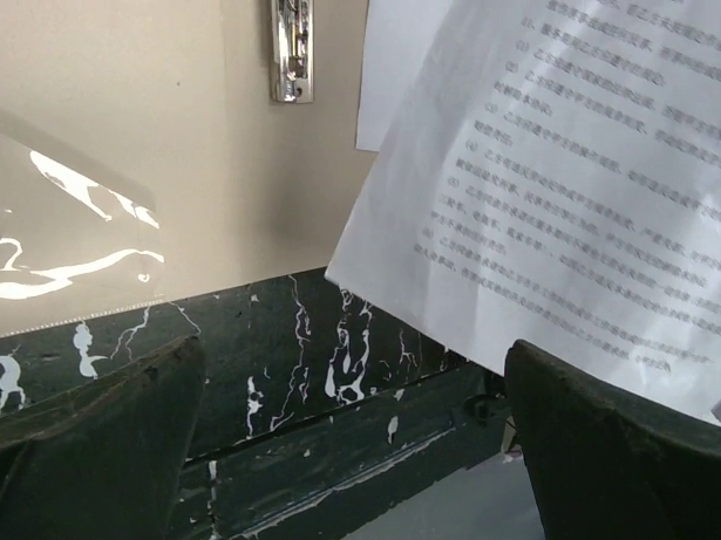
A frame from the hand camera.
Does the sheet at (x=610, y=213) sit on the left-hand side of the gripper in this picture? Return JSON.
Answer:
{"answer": false}
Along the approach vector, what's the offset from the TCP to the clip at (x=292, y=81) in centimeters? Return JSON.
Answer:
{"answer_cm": 19.3}
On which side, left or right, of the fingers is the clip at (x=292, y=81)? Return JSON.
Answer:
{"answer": "left"}
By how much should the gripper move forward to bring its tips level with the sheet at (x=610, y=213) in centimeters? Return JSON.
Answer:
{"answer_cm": 7.5}
